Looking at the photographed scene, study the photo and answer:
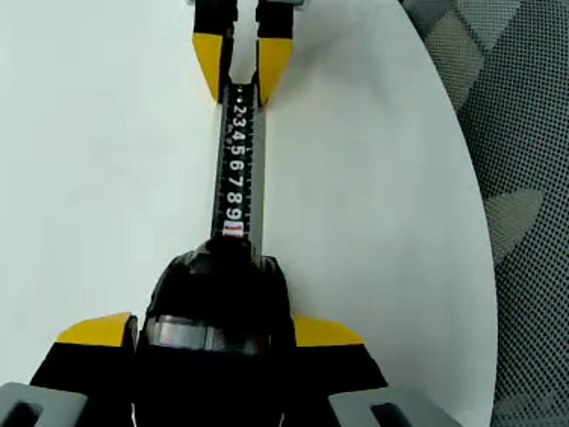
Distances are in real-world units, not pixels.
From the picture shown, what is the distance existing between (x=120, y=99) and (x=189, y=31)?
0.094 metres

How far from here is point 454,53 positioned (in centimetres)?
25.1

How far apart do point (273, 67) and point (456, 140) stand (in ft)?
0.500

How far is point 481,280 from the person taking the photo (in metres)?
0.187

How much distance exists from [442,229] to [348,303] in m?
0.081

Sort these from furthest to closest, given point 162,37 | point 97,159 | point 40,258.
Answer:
point 162,37, point 97,159, point 40,258

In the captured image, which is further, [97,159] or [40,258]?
[97,159]

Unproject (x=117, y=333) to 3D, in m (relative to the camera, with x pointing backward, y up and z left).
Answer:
(-0.084, -0.039, 0.048)

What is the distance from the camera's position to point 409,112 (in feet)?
0.745

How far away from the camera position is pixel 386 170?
208 mm

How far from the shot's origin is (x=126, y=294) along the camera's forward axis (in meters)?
0.162

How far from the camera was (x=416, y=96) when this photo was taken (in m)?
0.234

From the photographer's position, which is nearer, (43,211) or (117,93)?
(43,211)

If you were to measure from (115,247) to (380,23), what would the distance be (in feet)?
0.993

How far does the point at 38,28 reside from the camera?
24.3cm

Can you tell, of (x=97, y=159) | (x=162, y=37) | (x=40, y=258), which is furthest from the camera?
(x=162, y=37)

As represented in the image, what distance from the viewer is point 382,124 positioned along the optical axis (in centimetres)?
22.0

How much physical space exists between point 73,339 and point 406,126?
235 mm

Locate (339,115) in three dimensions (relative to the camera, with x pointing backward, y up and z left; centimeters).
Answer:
(-21.9, 6.8, -4.1)

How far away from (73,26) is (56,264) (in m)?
0.262

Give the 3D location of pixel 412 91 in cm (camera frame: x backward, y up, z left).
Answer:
(-23.6, 9.4, -10.9)

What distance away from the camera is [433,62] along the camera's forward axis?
0.272m
